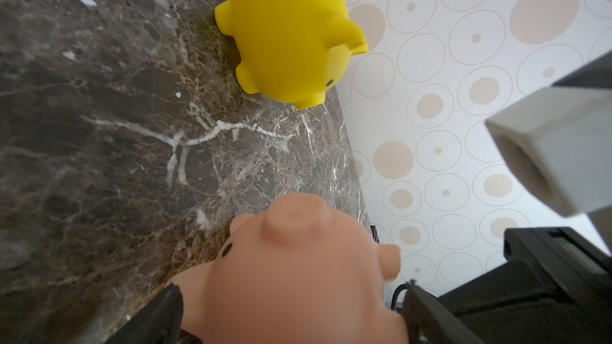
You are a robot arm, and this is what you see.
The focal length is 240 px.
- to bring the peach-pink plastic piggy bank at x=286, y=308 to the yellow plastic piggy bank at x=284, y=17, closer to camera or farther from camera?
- Farther.
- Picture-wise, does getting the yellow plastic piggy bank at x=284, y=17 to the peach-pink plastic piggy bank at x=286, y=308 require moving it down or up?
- Down.
